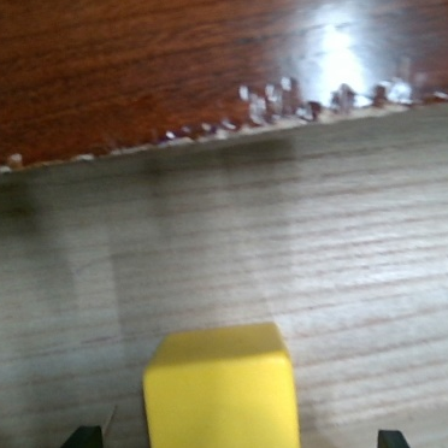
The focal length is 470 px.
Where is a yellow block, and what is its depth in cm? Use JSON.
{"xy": [223, 412], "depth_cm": 15.0}
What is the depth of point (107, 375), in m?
0.195
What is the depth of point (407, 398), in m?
0.209
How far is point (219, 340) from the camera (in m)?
0.178
